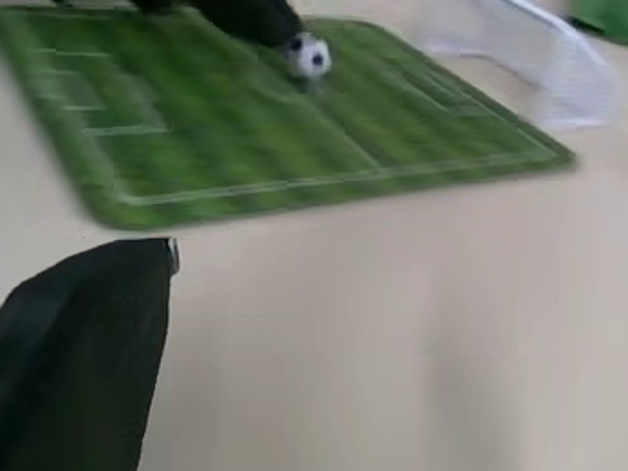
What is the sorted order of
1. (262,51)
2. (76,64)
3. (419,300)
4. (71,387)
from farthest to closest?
(262,51) > (76,64) > (419,300) > (71,387)

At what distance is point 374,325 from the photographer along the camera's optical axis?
0.207 m

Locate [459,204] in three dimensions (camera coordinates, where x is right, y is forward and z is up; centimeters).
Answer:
(5.8, 28.1, 1.3)

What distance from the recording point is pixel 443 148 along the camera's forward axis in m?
0.320

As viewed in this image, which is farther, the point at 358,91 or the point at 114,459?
the point at 358,91

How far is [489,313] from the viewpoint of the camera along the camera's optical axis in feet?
0.725

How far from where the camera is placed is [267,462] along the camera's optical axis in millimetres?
161

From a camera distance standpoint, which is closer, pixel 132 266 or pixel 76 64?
pixel 132 266

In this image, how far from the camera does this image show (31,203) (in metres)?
0.229

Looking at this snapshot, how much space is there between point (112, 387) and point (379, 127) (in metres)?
0.261

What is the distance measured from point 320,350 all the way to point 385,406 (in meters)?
0.024

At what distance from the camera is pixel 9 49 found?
319 millimetres

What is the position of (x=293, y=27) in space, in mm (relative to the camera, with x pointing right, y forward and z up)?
(-9, 339, 99)

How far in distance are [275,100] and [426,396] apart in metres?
0.183

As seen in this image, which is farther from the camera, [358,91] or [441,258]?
[358,91]

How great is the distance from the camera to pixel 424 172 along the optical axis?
29.7 cm

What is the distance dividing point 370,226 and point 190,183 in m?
0.064

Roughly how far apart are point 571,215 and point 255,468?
0.187 m

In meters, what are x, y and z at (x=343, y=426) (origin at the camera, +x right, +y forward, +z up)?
(0.008, 0.174, -0.046)

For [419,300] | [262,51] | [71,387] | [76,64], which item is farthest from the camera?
[262,51]

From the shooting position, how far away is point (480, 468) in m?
0.170

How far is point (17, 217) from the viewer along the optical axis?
222 mm

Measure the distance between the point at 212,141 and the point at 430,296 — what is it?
0.365 feet
